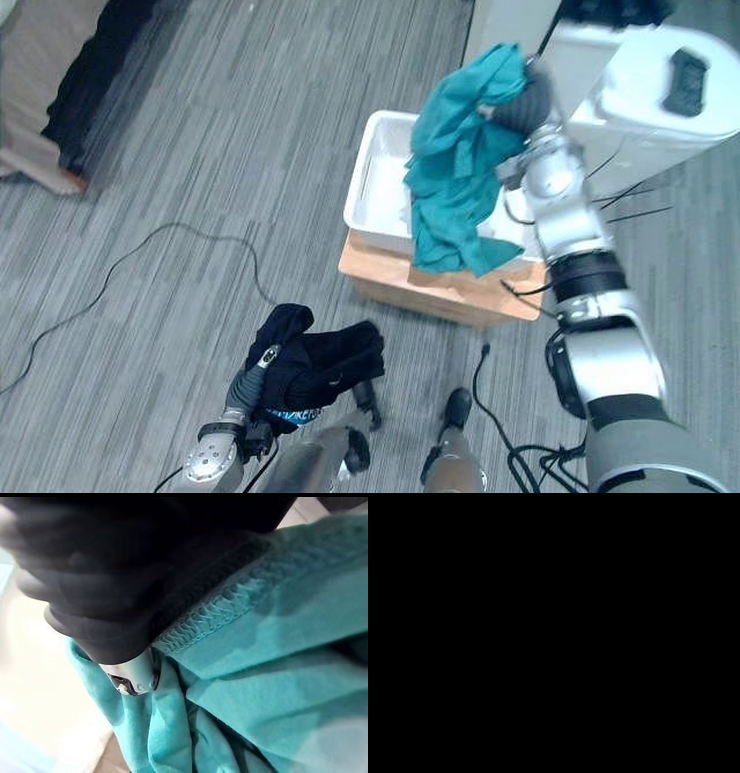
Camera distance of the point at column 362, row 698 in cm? 6.1 cm
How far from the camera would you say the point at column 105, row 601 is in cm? 5.2 cm
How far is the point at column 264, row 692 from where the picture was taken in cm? 7.4 cm
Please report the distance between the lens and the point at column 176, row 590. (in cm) 6.6 cm
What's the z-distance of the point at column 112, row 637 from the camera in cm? 6.3 cm
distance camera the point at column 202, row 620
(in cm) 6.4 cm
